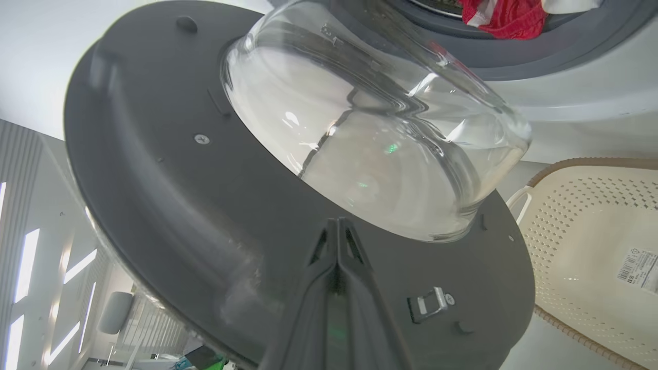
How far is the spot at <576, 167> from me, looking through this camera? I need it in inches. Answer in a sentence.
In camera coordinates, the spot at <576, 167> has a depth of 14.5 in.
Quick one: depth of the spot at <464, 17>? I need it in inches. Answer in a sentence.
The estimated depth of the spot at <464, 17> from the camera is 13.2 in.
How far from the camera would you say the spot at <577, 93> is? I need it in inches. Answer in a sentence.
Measured from the camera, the spot at <577, 93> is 11.2 in away.
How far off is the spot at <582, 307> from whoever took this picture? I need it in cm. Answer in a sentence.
The spot at <582, 307> has a depth from the camera of 40.2 cm.
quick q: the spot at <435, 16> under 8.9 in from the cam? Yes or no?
no
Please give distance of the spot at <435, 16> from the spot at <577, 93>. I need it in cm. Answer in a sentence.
Measured point to point, the spot at <435, 16> and the spot at <577, 93> are 22.1 cm apart.
